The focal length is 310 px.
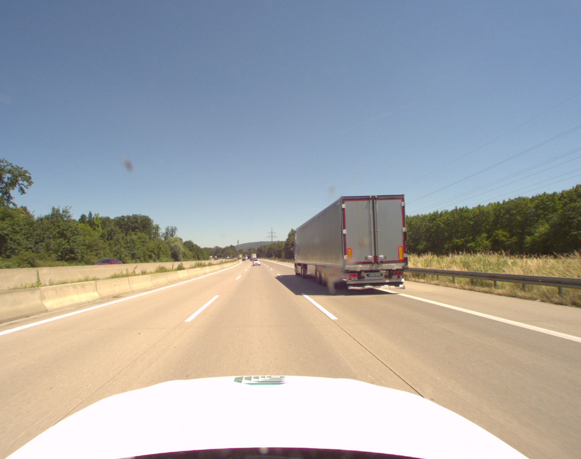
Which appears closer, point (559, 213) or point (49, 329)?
point (49, 329)

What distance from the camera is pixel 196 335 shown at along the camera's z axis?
592 cm

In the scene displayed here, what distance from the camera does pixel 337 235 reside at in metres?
13.8

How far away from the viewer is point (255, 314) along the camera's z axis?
325 inches

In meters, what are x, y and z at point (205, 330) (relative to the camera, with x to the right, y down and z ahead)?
(-1.82, 2.11, 6.31)

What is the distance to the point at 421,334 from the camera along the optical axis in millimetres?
6088

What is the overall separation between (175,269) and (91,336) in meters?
23.8

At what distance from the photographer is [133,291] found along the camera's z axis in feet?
52.7

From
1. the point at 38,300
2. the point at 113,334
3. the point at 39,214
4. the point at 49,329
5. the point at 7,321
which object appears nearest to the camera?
the point at 113,334

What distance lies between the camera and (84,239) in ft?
174

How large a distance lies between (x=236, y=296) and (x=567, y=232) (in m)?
100

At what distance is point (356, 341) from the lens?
5562 mm

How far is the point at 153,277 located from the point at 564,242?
100794 mm

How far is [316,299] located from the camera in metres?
11.2

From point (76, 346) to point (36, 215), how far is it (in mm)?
55826

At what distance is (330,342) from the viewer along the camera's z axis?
18.0ft

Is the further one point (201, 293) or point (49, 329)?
point (201, 293)

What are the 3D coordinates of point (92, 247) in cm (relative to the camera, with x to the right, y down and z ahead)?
(-3870, 334, 5693)

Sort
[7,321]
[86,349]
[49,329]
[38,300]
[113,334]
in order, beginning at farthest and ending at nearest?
[38,300]
[7,321]
[49,329]
[113,334]
[86,349]

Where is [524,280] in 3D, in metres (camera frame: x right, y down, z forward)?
(8.10, 1.80, 11.96)

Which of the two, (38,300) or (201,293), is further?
(201,293)

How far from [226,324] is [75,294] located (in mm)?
7946

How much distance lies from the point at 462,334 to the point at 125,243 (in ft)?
254
